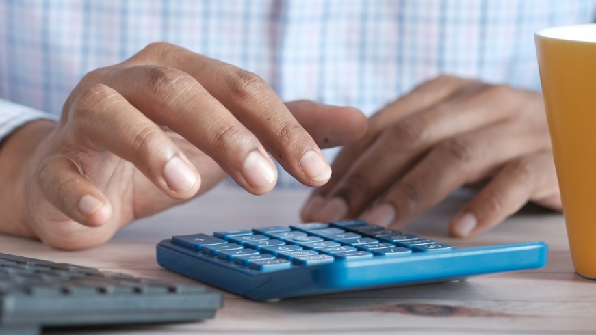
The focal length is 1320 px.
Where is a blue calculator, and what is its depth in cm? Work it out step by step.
Position in the image: (332, 259)
Opposite edges: (159, 259), (545, 259)
Span in the image = 545 - 159 = 386 px
Physical span: about 15.5 cm
Depth = focal length * physical span / span in the image = 1320 * 15.5 / 386 = 53.0 cm
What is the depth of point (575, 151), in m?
0.54
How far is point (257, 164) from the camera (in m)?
0.56
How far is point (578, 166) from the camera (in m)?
0.54
